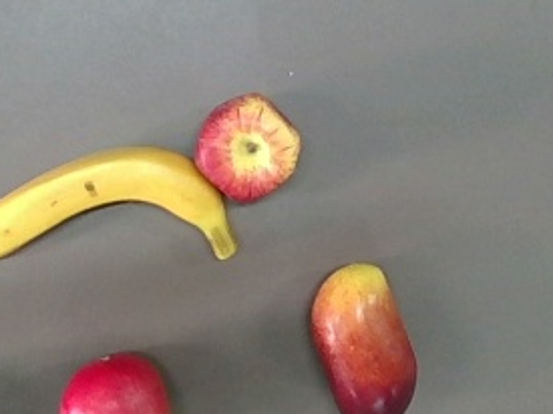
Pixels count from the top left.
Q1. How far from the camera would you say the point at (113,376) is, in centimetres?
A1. The point at (113,376) sits about 52.9 centimetres away.

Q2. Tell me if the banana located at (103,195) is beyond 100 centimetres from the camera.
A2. no

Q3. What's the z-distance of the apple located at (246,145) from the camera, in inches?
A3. Approximately 19.7 inches.

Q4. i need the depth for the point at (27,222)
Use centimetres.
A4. Depth: 51.4 centimetres.

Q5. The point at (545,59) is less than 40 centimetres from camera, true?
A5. no

